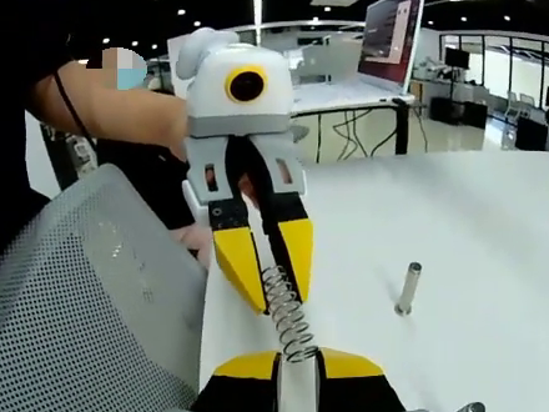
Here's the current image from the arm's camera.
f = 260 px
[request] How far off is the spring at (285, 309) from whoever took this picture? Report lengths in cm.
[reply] Approx. 12.8 centimetres.
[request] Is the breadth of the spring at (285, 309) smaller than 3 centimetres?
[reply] Yes.
